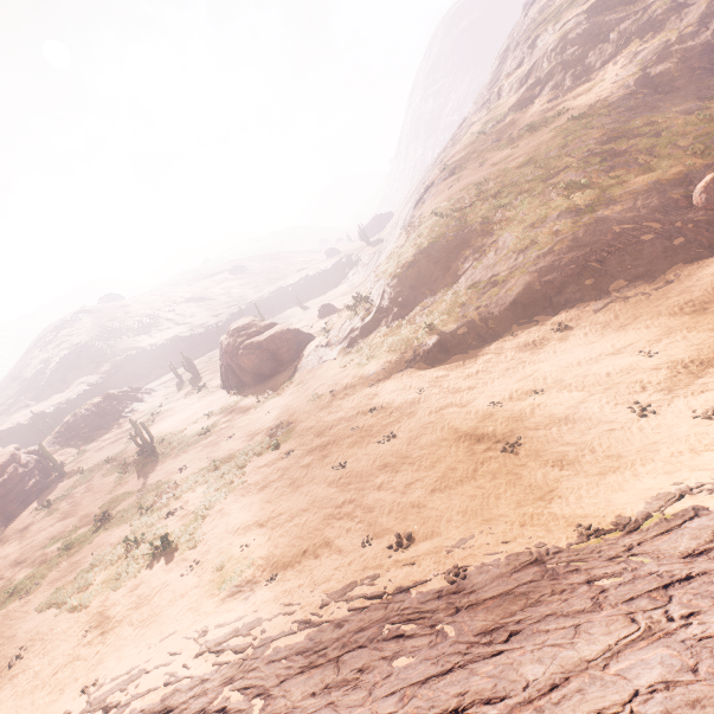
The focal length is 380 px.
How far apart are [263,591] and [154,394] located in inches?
1761

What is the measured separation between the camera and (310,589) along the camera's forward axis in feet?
31.3

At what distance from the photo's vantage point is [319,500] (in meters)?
13.4

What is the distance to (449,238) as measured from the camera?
23.8 metres

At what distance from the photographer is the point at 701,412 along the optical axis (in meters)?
9.59

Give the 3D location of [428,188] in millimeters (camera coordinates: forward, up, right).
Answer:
(35869, 15885, 6729)

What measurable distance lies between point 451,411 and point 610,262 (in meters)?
10.1

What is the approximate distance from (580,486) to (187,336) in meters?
73.4

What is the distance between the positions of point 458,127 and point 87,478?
210ft

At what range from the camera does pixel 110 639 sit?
38.0ft

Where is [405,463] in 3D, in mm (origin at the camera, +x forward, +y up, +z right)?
(13087, -3683, 1682)

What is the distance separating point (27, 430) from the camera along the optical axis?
58.9 m

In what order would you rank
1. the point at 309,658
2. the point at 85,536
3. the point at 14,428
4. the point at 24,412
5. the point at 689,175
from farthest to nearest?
1. the point at 24,412
2. the point at 14,428
3. the point at 85,536
4. the point at 689,175
5. the point at 309,658

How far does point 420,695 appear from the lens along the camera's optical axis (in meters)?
4.06

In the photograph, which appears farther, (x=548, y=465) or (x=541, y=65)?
(x=541, y=65)

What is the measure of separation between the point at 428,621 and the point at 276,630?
151 inches

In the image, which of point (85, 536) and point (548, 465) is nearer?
point (548, 465)

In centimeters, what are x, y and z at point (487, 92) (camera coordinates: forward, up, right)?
(5424, 3769, 1862)

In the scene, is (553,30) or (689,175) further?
(553,30)

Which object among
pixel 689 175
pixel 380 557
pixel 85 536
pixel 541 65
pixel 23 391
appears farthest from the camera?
pixel 23 391

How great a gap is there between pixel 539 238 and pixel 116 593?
24.0m

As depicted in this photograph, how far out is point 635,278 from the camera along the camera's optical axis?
16001 mm

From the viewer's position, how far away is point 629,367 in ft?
41.0
